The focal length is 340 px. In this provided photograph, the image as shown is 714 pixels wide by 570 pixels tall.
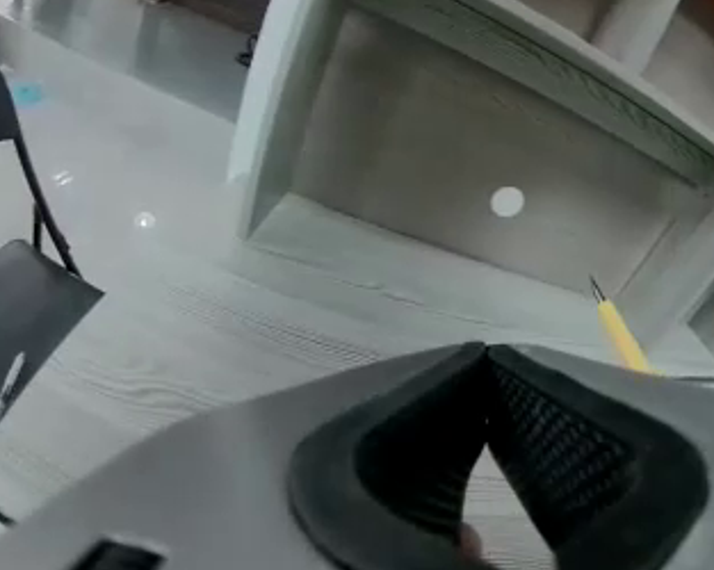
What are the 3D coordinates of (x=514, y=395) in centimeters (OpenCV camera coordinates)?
(4.1, 3.3, 9.1)

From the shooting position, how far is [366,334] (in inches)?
14.68

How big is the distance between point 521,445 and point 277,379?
0.820 ft

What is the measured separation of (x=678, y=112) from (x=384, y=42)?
35.8cm

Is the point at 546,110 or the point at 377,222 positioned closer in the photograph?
the point at 546,110

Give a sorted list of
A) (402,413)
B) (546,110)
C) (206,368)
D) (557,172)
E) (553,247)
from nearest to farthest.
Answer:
(402,413) < (206,368) < (546,110) < (557,172) < (553,247)

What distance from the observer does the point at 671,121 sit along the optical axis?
0.268 metres

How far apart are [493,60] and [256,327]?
0.389 meters

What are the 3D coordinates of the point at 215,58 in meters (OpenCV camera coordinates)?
(-1.145, -1.527, 2.232)

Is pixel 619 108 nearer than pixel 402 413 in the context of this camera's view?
No

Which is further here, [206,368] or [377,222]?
[377,222]

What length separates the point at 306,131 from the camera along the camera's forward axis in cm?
45.0

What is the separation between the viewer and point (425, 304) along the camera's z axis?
0.427m

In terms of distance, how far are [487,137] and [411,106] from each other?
11.2 centimetres

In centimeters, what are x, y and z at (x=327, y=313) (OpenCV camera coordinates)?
(-3.0, 2.9, 37.9)

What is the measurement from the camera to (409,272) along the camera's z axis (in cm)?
46.7

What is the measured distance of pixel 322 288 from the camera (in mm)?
403

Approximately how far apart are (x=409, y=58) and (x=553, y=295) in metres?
0.438

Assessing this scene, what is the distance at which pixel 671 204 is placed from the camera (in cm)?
40.0

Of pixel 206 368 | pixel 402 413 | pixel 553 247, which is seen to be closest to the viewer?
pixel 402 413

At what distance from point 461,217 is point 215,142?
5.209 ft

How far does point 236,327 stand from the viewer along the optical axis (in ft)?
1.103

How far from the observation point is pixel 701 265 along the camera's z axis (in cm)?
35.1
